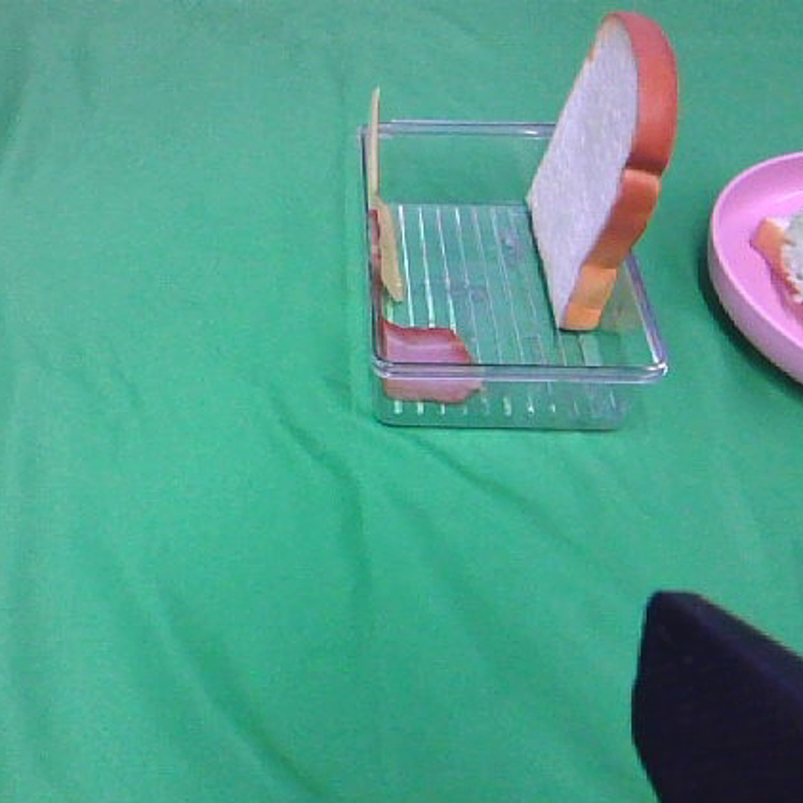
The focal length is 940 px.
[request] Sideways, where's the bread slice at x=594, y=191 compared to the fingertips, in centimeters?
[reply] right: 15.3 cm
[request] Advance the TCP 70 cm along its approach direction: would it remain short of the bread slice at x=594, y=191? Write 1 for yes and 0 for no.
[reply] 0
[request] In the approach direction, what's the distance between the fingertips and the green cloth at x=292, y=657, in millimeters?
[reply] 222 mm
